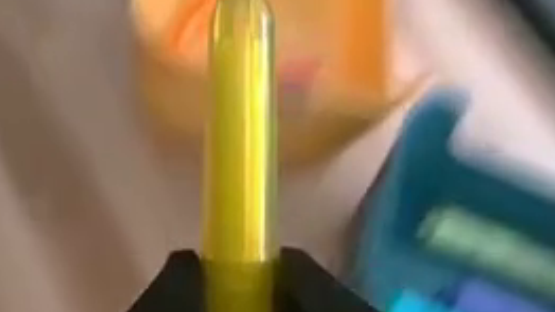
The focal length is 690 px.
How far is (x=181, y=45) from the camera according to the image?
1.284 ft

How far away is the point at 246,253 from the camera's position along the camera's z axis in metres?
0.100

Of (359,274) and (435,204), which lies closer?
(359,274)

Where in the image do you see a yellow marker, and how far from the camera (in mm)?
(234, 143), 101 mm

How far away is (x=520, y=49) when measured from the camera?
19.42 inches

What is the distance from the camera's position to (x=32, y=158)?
32.7cm

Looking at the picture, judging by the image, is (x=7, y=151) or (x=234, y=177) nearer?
(x=234, y=177)

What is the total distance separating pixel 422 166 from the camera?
1.184 feet

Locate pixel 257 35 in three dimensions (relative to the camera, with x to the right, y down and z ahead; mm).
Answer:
(-3, -19, 106)

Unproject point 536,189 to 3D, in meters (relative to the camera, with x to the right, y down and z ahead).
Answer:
(0.127, 0.017, 0.363)

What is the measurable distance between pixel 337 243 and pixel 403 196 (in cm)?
4.4

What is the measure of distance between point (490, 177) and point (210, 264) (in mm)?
287

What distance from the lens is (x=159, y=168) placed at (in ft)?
1.147

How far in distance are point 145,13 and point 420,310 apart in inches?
7.40

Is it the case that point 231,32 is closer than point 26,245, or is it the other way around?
point 231,32

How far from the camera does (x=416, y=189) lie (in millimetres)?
374

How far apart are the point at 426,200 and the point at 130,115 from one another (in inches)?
6.43

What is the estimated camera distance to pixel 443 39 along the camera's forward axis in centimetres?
47.4
